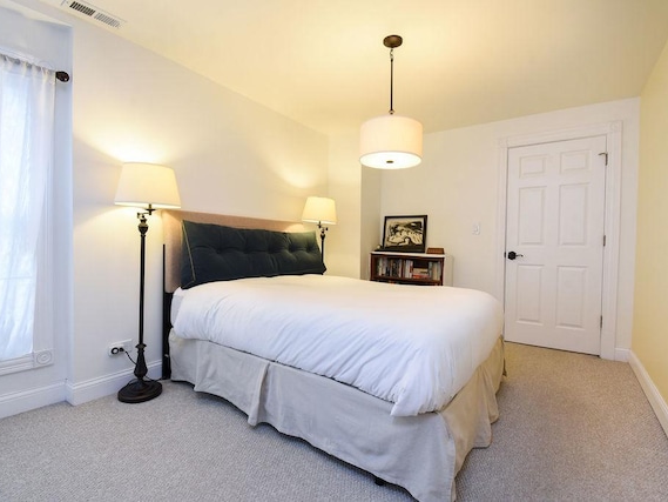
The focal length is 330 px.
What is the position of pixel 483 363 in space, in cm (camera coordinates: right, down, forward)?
(81, 61, 181)

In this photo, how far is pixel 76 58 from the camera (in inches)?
82.1

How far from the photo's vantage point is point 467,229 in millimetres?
3736

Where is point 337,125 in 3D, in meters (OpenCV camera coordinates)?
(0.04, -1.43, 3.80)

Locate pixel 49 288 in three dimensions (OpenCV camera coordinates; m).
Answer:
(-1.74, 0.23, 2.09)

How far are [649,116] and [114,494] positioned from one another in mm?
4070

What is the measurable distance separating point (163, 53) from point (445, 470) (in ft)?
10.1

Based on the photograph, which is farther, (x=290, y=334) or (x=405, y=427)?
(x=290, y=334)

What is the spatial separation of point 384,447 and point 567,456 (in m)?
0.97

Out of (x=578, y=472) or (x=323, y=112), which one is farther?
(x=323, y=112)

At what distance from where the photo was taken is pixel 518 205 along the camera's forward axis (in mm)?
3452

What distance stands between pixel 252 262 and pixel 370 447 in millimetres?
1754

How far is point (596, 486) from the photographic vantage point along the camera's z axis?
1414mm

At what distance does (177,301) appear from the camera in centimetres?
241

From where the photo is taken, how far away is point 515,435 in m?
1.79

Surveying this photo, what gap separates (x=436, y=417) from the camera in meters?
1.29

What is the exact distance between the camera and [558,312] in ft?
10.7

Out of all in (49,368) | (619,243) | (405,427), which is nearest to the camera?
(405,427)

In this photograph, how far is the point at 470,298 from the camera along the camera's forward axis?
2025 millimetres

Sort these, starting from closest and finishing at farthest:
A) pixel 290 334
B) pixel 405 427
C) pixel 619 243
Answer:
pixel 405 427 < pixel 290 334 < pixel 619 243

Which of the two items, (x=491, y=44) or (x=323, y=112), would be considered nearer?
(x=491, y=44)

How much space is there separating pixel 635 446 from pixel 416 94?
2.83m

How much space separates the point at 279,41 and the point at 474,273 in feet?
9.58
